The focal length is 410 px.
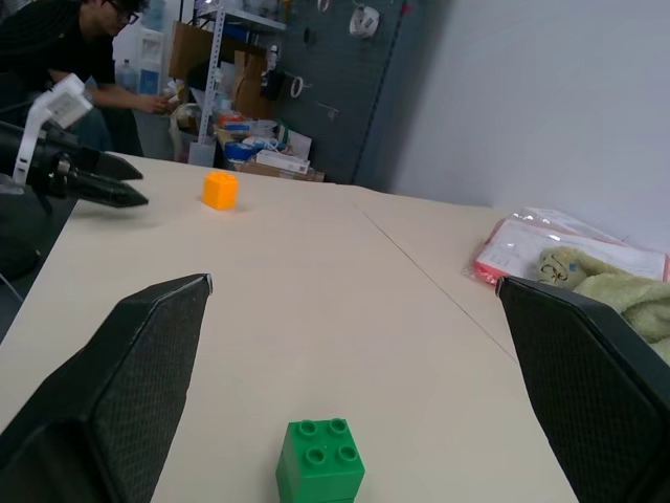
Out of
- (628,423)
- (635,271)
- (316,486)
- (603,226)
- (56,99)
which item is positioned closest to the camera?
(628,423)

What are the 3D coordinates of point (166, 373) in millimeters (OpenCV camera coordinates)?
(-30, 22, 75)

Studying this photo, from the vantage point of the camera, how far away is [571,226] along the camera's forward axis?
0.728m

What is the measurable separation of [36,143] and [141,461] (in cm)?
40.3

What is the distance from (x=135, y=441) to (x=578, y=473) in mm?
74

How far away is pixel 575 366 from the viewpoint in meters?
0.071

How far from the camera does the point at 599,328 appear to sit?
0.224ft

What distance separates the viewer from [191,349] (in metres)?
0.089

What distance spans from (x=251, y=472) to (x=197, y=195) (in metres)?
0.417

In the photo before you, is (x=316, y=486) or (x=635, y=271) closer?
(x=316, y=486)

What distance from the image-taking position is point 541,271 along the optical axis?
1.630 ft

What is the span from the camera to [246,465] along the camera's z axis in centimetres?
22.0

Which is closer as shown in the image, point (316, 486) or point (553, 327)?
point (553, 327)

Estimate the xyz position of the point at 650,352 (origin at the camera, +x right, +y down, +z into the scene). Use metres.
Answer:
(0.050, 0.016, 0.064)

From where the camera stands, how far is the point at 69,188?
1.246ft

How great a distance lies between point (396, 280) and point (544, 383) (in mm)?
399

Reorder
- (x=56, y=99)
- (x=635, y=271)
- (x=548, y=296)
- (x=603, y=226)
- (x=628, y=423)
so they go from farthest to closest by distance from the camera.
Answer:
1. (x=603, y=226)
2. (x=635, y=271)
3. (x=56, y=99)
4. (x=548, y=296)
5. (x=628, y=423)

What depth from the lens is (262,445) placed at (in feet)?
0.765

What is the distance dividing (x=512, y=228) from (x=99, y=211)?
0.569m

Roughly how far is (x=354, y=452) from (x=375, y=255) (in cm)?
34.8

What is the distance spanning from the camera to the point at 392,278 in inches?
18.83

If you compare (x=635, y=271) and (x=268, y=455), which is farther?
(x=635, y=271)

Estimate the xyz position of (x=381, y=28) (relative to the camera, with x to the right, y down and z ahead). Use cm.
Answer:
(14.9, -64.2, 118.8)
